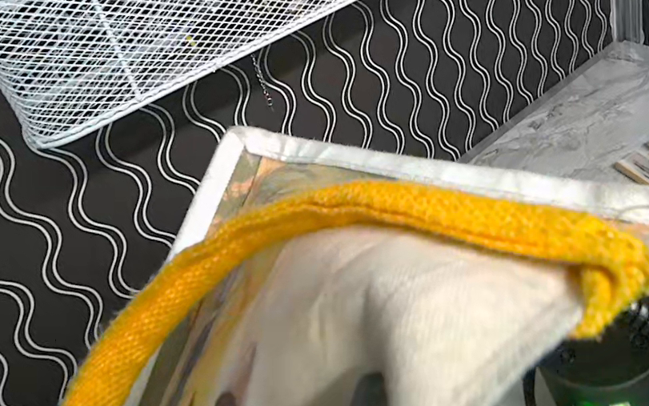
Can you tell how far the spot at pixel column 373, row 133 is from the camera? Give it in centimeters. Tell me briefly.
=> 64.7 cm.
how far away is the spot at pixel column 380, row 265 from the camera in this shot
Give it in centimeters. Tell me briefly.
=> Looks like 10.4 cm.
Depth estimate for the spot at pixel column 509, row 78, please. Give it in centimeters. Tell me briefly.
=> Close to 71.8 cm.
Tell me by how much the spot at pixel column 19, row 344 is farther from the camera than the spot at pixel column 516, row 339. Give it in centimeters. Tell me briefly.
=> Around 47.4 cm deeper.
